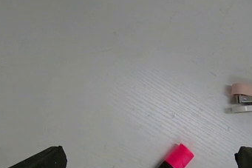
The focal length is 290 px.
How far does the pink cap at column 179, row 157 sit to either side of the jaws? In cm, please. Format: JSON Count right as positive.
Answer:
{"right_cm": 2.9}
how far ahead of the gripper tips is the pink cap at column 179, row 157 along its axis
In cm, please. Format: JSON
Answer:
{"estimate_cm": 12.0}
